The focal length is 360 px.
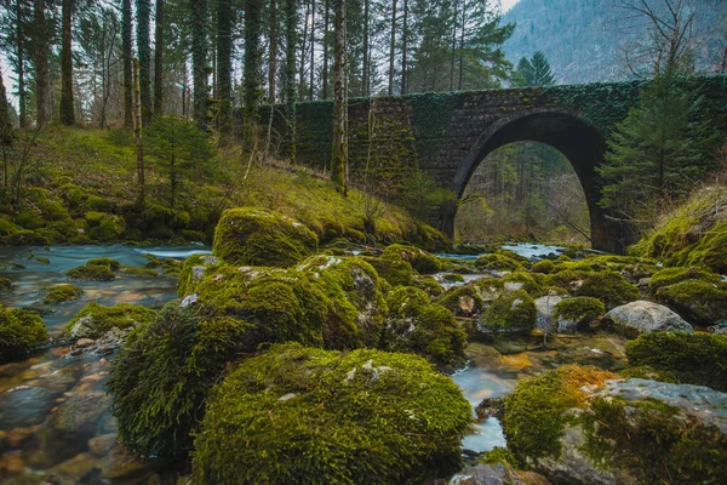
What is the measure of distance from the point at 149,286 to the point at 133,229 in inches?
165

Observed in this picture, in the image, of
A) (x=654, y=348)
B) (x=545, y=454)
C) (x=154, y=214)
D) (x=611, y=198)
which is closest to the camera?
(x=545, y=454)

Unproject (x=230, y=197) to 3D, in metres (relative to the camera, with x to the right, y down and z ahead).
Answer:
(-3.55, -1.22, 9.73)

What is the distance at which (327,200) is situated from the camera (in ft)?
37.5

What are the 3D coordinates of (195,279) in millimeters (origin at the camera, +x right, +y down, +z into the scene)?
(-1541, 339, 3344)

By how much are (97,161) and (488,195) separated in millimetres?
27555

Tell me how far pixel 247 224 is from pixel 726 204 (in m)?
7.83

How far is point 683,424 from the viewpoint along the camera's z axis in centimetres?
125

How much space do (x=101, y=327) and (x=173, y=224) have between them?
21.2 feet

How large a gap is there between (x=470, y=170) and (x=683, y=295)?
522 inches

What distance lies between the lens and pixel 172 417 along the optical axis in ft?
5.27

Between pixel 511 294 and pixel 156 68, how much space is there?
49.4 ft

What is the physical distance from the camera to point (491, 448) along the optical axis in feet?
5.84

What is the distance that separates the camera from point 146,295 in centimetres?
465

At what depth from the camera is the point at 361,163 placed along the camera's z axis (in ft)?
56.1

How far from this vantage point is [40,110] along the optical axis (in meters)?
11.9

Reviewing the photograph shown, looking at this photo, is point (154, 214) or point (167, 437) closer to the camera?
point (167, 437)

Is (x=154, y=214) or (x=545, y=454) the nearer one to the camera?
(x=545, y=454)

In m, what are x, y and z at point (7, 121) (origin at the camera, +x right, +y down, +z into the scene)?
(-7.97, -2.70, 8.16)

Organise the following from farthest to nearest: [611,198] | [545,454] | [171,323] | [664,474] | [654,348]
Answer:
[611,198] → [654,348] → [171,323] → [545,454] → [664,474]

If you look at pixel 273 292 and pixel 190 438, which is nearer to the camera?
pixel 190 438

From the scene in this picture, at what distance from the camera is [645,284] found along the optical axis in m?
5.56

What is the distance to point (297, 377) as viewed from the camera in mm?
1499
